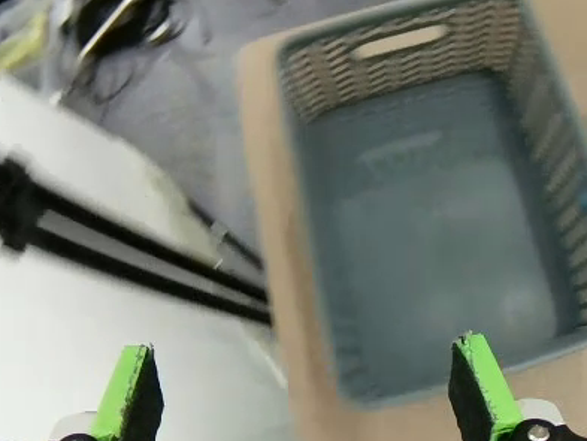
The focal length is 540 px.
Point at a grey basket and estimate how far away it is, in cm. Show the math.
Location: (457, 216)
Edges: (393, 3), (487, 337)
Size in pixels = sqrt((487 - 393)**2 + (337 - 3)**2) = 347 px
Actual size ~ 30.5 cm
Distance from the camera = focal length * actual size / size in pixels = 540 * 30.5 / 347 = 47.5 cm
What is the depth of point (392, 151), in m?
0.532
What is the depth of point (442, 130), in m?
0.529
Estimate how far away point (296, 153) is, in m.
0.422
